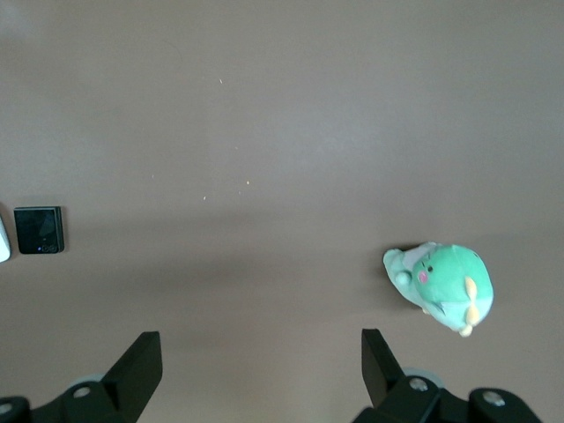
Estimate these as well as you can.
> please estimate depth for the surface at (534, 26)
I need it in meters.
0.581 meters
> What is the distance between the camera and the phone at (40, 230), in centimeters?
59.3 centimeters
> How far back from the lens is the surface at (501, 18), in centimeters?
57.8 centimeters
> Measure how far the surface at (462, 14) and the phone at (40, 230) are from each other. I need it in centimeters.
82.0 centimeters
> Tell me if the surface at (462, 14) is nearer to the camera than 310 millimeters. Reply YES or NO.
NO
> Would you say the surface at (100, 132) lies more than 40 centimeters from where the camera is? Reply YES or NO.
YES
